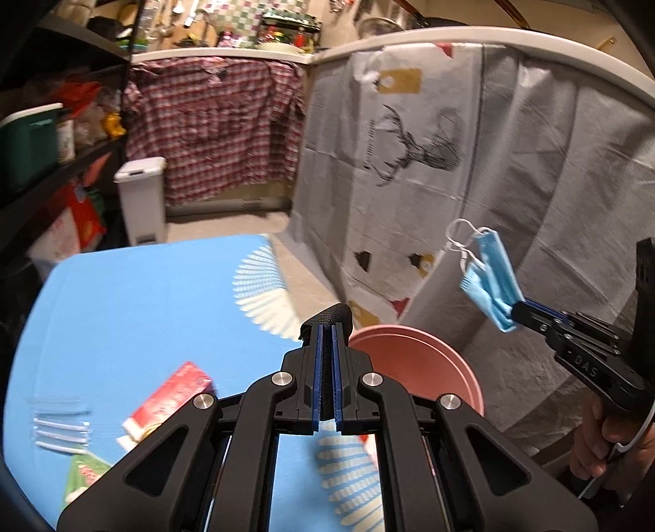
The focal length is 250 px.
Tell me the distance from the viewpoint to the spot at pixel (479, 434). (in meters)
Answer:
Estimated at 0.049 m.
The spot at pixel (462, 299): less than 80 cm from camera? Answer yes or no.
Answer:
Yes.
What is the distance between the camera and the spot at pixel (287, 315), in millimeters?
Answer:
It's about 327 mm away.
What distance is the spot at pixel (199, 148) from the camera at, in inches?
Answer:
35.4 in from the camera.
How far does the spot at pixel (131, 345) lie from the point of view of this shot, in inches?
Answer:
The camera is 8.9 in from the spot at pixel (131, 345).
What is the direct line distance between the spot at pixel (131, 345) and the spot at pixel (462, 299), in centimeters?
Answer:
Close to 48.4 cm.
